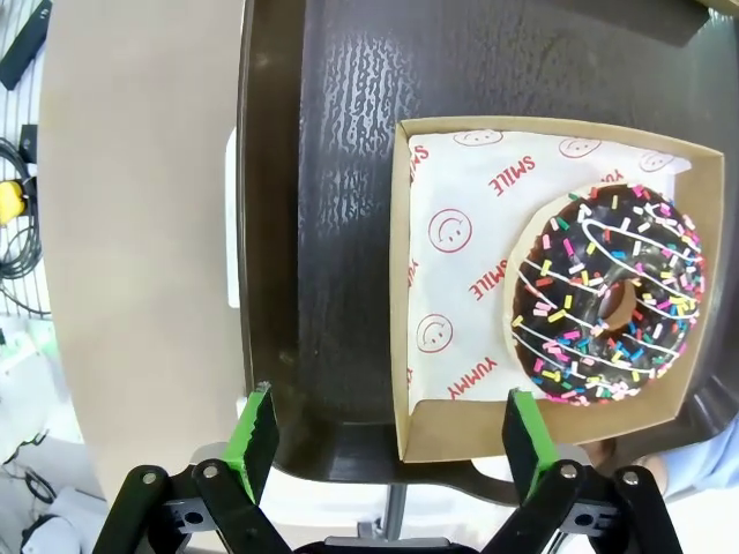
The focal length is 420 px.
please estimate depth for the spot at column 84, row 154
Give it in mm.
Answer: 339 millimeters
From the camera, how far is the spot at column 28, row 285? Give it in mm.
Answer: 516 millimeters
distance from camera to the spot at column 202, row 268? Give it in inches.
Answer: 15.0 inches
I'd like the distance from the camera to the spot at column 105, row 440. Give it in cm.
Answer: 43.6 centimeters
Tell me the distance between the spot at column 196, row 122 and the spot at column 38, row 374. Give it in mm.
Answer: 505 millimeters
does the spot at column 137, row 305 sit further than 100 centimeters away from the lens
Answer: no
